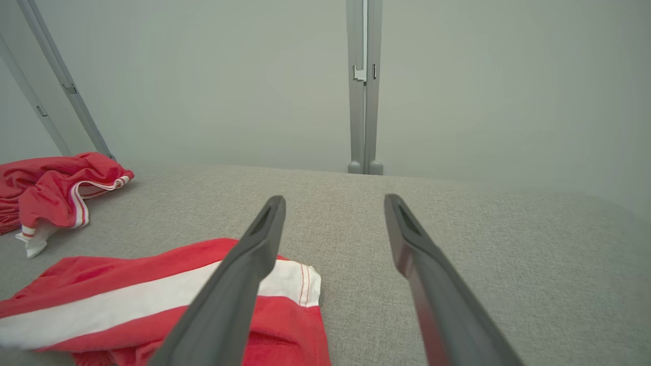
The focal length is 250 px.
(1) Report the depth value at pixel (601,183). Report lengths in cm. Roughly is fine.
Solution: The camera sees pixel (601,183) at a depth of 57cm.
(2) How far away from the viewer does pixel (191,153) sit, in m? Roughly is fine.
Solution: The distance between the lens and pixel (191,153) is 0.78m.
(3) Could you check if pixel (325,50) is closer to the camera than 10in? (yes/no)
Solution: No.
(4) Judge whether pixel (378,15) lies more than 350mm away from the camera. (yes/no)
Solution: Yes.
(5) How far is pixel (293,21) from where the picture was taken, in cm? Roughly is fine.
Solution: Relative to the camera, pixel (293,21) sits at a depth of 53cm.
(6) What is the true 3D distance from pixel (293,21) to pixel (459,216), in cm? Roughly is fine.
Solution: The estimated distance from pixel (459,216) to pixel (293,21) is 51cm.
